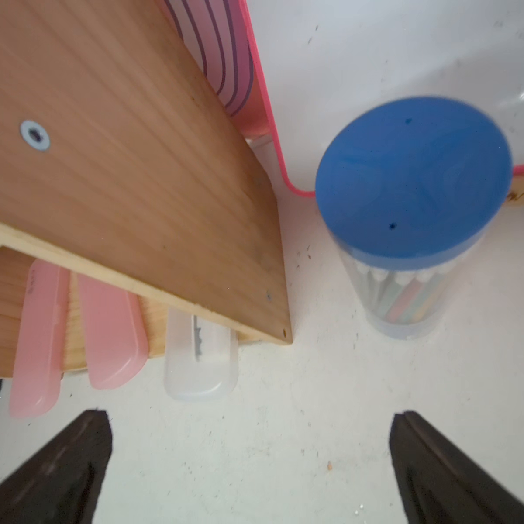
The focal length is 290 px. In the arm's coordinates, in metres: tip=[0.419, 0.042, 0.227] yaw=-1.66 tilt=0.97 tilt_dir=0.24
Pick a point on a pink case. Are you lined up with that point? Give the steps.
Pink case: at (110, 308)
Spot straight below the gripper: (354, 416)
Error right in the picture ≈ -0.258 m
Error up in the picture ≈ 0.105 m
Picture right, in the arm's axes = (cos(yaw), sin(yaw)) = (cos(-1.66), sin(-1.66)) = (-0.089, -0.996)
Picture up, in the arm's axes = (-sin(yaw), cos(yaw)) = (0.996, -0.089)
Move = error right × picture right + error up × picture up = -0.258 × (-0.089, -0.996) + 0.105 × (0.996, -0.089) = (0.128, 0.248) m
Goal = tip + move = (0.419, 0.042) + (0.128, 0.248) = (0.547, 0.290) m
Distance to move = √(0.128² + 0.248²) = 0.279 m
Lined up (within 0.02 m)? 0.279 ≥ 0.02, so no
